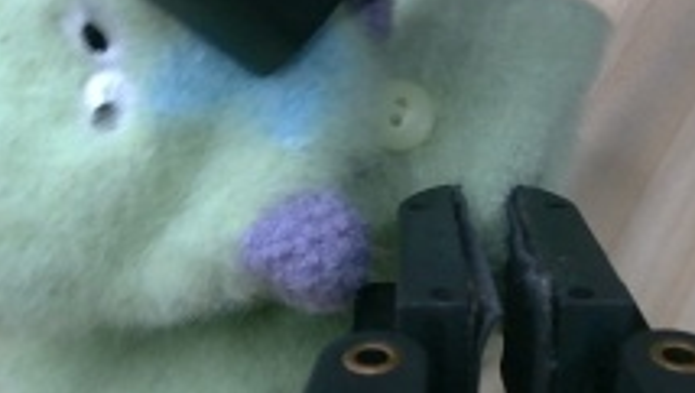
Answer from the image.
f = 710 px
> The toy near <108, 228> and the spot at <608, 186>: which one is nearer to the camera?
The toy near <108, 228> is the nearer one.
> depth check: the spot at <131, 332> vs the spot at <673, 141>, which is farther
The farther one is the spot at <673, 141>.
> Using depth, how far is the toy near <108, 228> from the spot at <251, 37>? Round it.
About 0.03 meters.
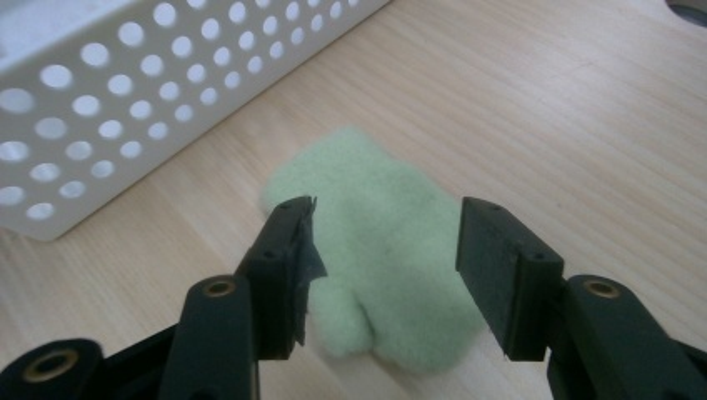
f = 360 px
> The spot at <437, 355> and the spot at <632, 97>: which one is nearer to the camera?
The spot at <437, 355> is the nearer one.
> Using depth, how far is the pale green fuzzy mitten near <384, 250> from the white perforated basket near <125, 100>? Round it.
About 0.13 meters.
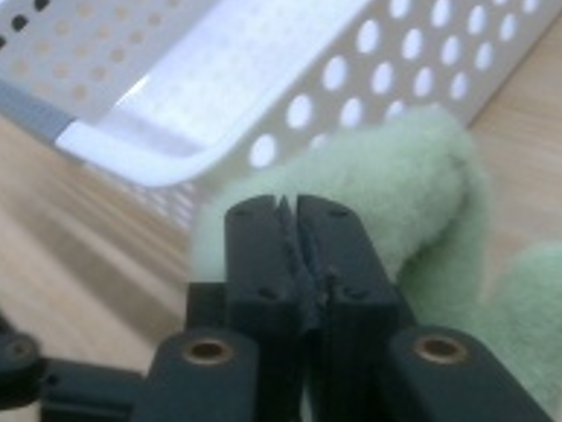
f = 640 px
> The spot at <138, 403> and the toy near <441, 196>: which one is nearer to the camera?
The spot at <138, 403> is the nearer one.
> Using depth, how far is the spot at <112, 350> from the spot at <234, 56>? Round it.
About 0.17 meters.
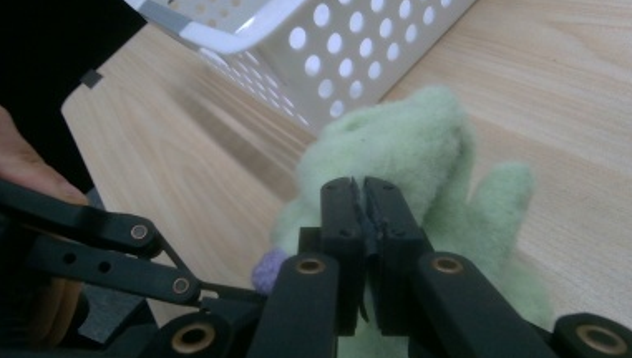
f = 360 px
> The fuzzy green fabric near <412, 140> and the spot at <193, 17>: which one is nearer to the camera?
The fuzzy green fabric near <412, 140> is the nearer one.
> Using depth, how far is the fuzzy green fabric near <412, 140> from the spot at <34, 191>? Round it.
About 0.11 meters.
